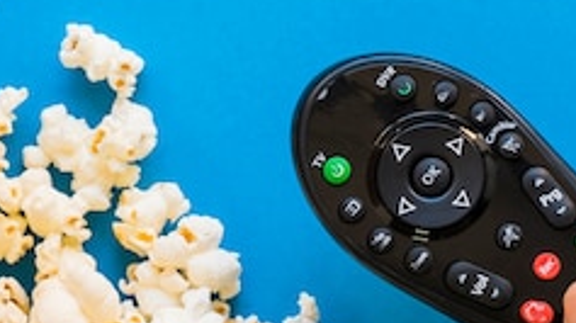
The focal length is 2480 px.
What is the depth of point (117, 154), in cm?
61.6
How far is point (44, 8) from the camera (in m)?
0.630
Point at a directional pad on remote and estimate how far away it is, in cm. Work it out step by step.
Location: (431, 173)
Edge pixels: (424, 227), (438, 117)
Size in the image = √((438 - 424)² + (227 - 117)²) = 111 px
Actual size ≈ 2.5 cm
Depth = focal length × actual size / size in the image = 2480 × 2.5 / 111 = 55.9 cm
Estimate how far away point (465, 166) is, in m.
0.570
